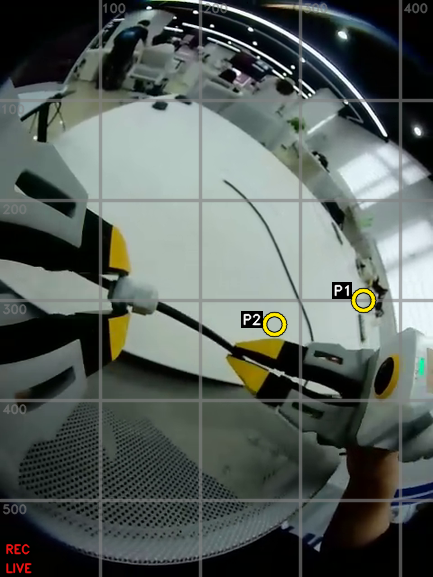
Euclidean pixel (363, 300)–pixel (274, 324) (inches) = 44
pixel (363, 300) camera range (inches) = 42
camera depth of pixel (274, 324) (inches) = 17
